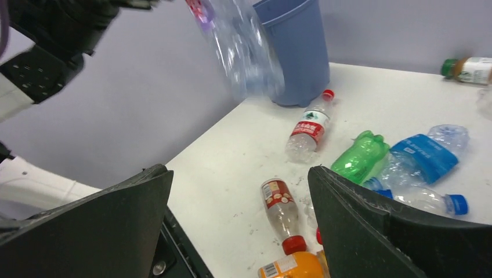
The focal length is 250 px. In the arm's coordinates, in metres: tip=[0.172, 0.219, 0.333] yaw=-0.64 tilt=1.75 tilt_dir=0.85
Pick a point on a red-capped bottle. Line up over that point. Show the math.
Red-capped bottle: at (281, 211)
Where the gripper would land: below the picture
Offset right in the picture ≈ -0.051 m
Offset up in the picture ≈ 0.169 m
Picture right, in the arm's axes = (cos(yaw), sin(yaw)) = (cos(-0.64), sin(-0.64)) = (0.802, -0.597)
Picture up, in the arm's axes = (-sin(yaw), cos(yaw)) = (0.597, 0.802)
Move = offset right × picture right + offset up × picture up = -0.051 × (0.802, -0.597) + 0.169 × (0.597, 0.802) = (0.060, 0.166) m
New position = tip + move = (0.172, 0.219) + (0.060, 0.166) = (0.232, 0.385) m
Length of the move = √(0.060² + 0.166²) = 0.177 m
Lined up before moving (within 0.02 m)? 0.177 ≥ 0.02, so no
